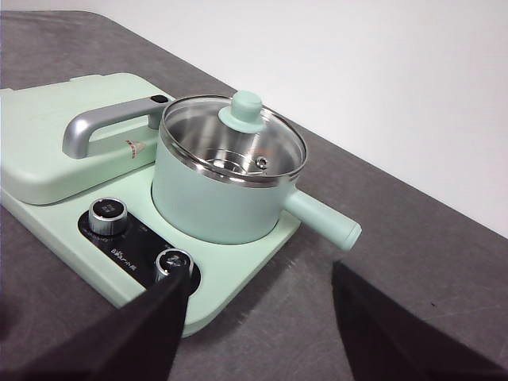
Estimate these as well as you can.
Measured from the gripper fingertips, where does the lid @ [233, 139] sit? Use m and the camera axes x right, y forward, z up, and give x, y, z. (-0.030, 0.270, 0.085)
